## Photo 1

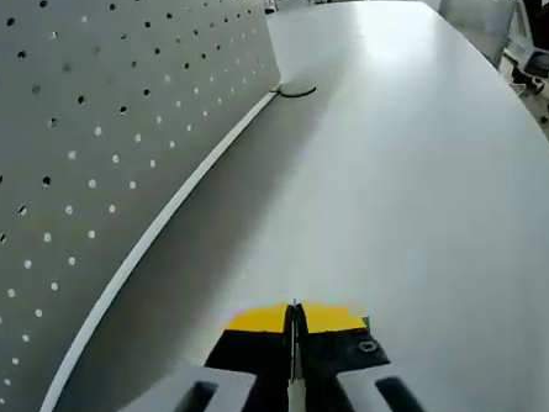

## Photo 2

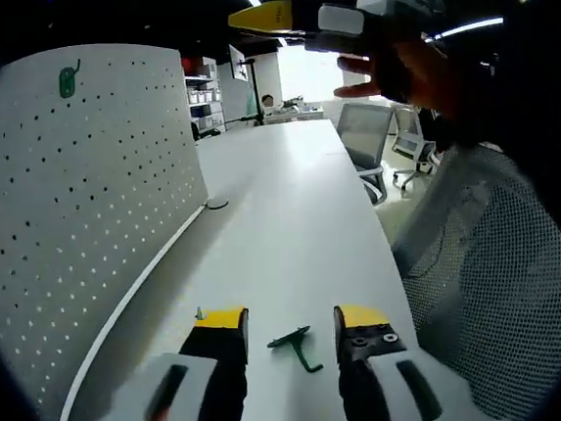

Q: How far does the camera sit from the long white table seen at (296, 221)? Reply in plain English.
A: Measured from the camera, the long white table seen at (296, 221) is 35.9 cm away.
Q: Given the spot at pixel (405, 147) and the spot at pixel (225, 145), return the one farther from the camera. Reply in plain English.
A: Between the spot at pixel (405, 147) and the spot at pixel (225, 145), the greater distance from the camera belongs to the spot at pixel (405, 147).
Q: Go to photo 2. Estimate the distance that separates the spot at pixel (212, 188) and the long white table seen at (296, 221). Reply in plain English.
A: The actual distance between the spot at pixel (212, 188) and the long white table seen at (296, 221) is close to 30.9 cm.
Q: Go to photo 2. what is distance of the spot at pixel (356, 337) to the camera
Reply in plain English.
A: Along the camera's viewing axis, the spot at pixel (356, 337) is 7.1 cm out.
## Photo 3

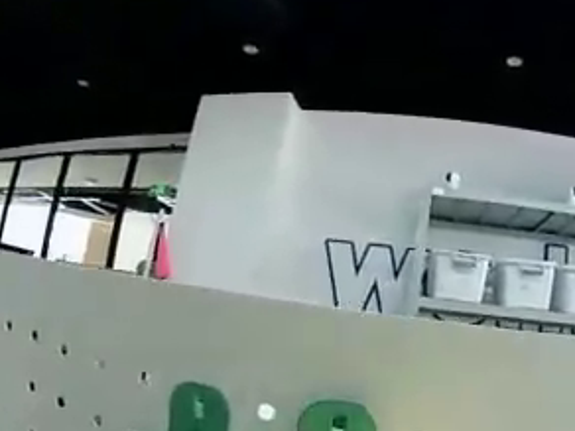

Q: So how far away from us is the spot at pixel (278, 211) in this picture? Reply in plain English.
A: Judging by eye, the spot at pixel (278, 211) is 272.8 cm from the camera.
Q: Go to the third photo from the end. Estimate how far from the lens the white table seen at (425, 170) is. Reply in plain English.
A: The depth of the white table seen at (425, 170) is 18.7 cm.
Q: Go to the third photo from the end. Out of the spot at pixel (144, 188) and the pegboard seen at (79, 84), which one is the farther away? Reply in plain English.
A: Given the spot at pixel (144, 188) and the pegboard seen at (79, 84), the farther one from the lens is the spot at pixel (144, 188).
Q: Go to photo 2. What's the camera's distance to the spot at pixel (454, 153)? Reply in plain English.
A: The estimated depth of the spot at pixel (454, 153) from the camera is 16.9 cm.
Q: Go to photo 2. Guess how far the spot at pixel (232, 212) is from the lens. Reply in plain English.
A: The range from the camera to the spot at pixel (232, 212) is 42.0 cm.
